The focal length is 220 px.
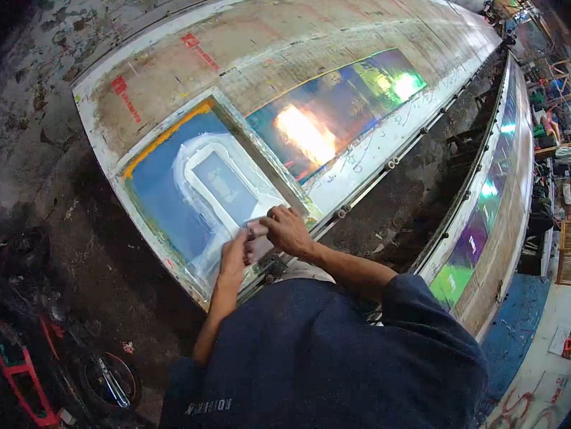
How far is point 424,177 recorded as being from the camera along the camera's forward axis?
5.599ft

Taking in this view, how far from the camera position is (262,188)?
2.191 feet

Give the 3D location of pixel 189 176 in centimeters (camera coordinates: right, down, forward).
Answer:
(-29.1, -11.6, 61.7)

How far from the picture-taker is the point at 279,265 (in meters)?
0.634

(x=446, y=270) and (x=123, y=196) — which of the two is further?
(x=446, y=270)

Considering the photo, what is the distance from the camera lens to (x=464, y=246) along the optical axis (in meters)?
0.877

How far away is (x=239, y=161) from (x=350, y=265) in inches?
17.30

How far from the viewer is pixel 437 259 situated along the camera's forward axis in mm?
805

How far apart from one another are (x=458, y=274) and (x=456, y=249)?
14.3 centimetres

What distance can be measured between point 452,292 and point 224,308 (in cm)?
109.3

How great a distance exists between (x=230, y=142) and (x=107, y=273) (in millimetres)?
1320

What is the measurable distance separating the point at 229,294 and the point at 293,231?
20.7cm

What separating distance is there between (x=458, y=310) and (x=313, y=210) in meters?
1.040

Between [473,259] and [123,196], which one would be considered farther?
[473,259]

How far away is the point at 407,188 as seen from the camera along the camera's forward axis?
1.679 metres

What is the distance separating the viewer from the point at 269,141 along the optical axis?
67.8cm

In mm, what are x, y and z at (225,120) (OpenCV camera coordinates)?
(-193, -303, 642)

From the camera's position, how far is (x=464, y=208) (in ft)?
2.831

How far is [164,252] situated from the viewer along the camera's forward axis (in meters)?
0.561

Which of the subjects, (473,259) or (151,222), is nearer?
(151,222)

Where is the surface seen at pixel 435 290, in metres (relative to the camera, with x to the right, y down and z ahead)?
(0.707, 0.352, 0.812)
